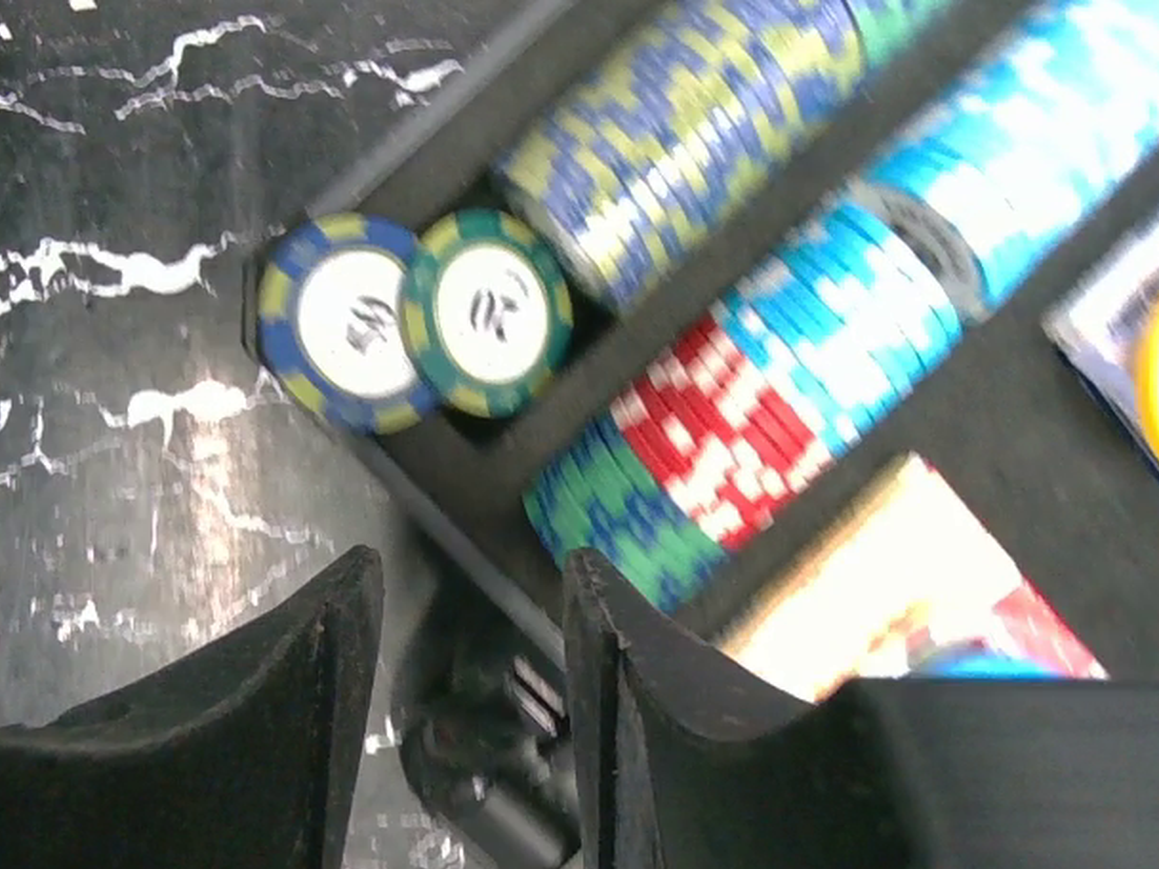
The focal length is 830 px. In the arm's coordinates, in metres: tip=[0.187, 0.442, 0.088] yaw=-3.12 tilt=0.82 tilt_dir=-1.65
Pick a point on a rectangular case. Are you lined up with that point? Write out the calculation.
Rectangular case: at (1057, 481)
Where the gripper would land if lowered straight down: (460, 548)
Gap right in the image ≈ 0.130 m
Gap up in the image ≈ 0.012 m
Image right, in the arm's axes = (cos(yaw), sin(yaw)) = (cos(-3.12), sin(-3.12)) = (-1.000, -0.022)
Image up, in the arm's axes = (-sin(yaw), cos(yaw)) = (0.022, -1.000)
Move = gap right · image right + gap up · image up = 0.130 · (-1.000, -0.022) + 0.012 · (0.022, -1.000) = (-0.130, -0.015) m
Target = tip + move = (0.187, 0.442) + (-0.130, -0.015) = (0.057, 0.427) m
Length of the move = √((-0.130)² + (-0.015)²) = 0.131 m
Lined up (within 0.02 m)? 0.131 ≥ 0.02, so no
